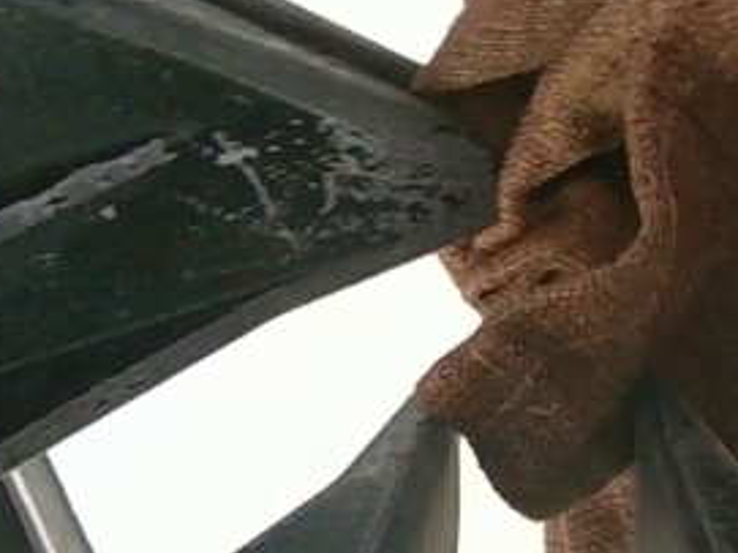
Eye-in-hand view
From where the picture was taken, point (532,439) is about 13.1 centimetres away.
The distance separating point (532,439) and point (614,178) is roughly 3.1 centimetres.
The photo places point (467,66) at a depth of 12.6 centimetres.
